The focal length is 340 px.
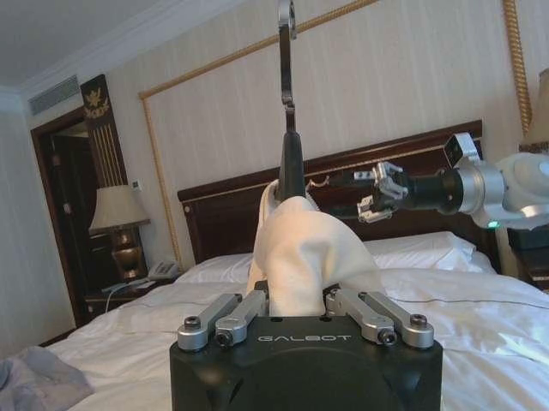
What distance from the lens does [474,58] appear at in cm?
165.4

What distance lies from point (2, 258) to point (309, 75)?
3027mm

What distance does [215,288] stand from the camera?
1609mm

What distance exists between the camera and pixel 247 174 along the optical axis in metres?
2.28

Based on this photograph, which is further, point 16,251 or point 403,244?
point 16,251

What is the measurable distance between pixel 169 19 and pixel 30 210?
2.25 meters

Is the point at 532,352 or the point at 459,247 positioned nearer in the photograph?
the point at 532,352

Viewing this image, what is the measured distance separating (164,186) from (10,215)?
5.356 ft

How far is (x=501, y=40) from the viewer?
160.0 cm

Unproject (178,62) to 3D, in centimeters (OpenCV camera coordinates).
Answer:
(-70.0, -106.3, 241.6)

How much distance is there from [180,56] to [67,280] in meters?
2.48

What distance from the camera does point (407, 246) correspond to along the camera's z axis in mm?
1571

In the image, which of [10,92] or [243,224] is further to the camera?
[10,92]

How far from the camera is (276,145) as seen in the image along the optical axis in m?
2.17

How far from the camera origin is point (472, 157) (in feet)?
1.63

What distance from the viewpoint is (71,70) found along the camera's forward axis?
2906mm

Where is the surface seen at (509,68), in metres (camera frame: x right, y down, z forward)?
(1.113, -0.681, 1.597)
